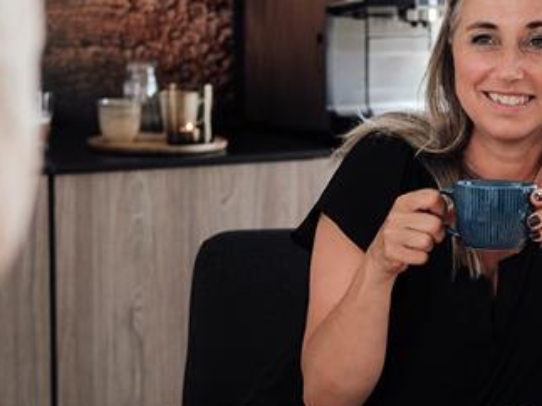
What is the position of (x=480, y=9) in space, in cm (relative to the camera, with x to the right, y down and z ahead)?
(31, -28, 238)

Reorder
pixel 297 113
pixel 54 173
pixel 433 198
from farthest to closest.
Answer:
pixel 297 113 > pixel 54 173 > pixel 433 198

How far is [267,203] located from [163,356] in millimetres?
425

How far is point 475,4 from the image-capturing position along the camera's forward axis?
2.40m

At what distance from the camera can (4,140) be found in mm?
704

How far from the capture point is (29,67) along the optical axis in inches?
28.3

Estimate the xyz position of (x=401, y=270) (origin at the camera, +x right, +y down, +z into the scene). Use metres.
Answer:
(0.18, 0.09, 2.20)

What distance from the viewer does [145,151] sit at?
3662 millimetres

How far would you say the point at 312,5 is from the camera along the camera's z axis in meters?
4.02

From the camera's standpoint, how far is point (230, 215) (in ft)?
12.2

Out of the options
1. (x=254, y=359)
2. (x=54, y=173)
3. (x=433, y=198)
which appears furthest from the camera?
(x=54, y=173)

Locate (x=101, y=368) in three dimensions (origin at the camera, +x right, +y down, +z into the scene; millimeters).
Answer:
(-379, 370, 3638)

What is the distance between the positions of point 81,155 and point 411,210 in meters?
1.70

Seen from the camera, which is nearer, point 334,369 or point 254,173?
point 334,369

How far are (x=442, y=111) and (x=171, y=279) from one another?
4.41ft

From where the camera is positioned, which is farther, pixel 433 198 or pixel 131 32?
pixel 131 32

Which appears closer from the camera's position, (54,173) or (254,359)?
(254,359)

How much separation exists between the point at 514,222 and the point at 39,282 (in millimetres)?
1747

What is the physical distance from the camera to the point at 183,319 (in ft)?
12.2

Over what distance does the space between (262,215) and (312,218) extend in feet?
4.39

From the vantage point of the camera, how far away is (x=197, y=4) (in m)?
4.30

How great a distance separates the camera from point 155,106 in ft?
12.7

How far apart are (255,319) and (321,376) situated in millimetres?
317
